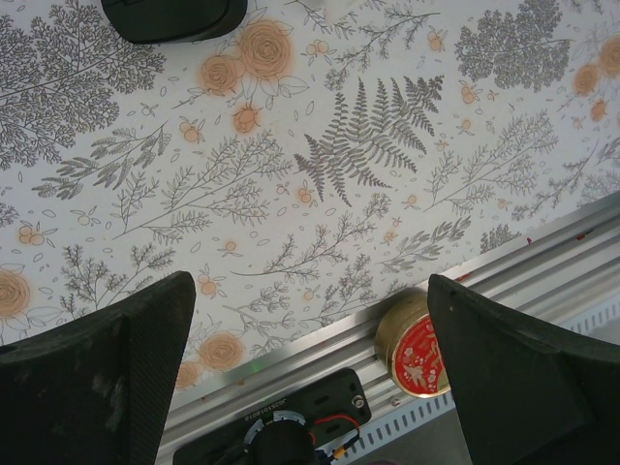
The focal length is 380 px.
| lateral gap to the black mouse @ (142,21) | left by 11.5 cm |
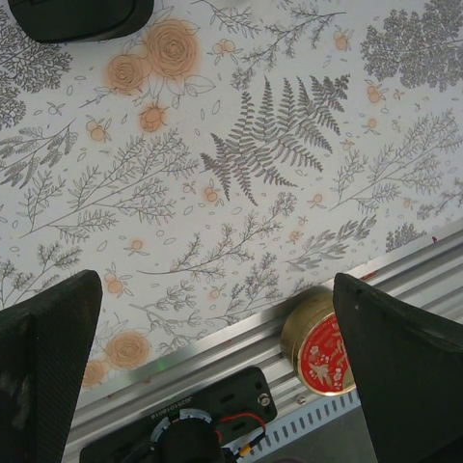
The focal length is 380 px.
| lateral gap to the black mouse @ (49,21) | left by 11.5 cm |
